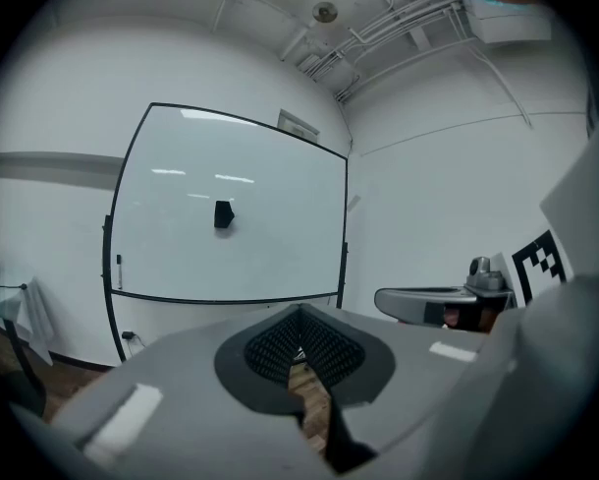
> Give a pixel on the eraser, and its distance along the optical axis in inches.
(223, 215), 21.6 inches
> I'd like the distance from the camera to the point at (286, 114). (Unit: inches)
42.0 inches
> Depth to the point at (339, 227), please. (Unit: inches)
34.3 inches
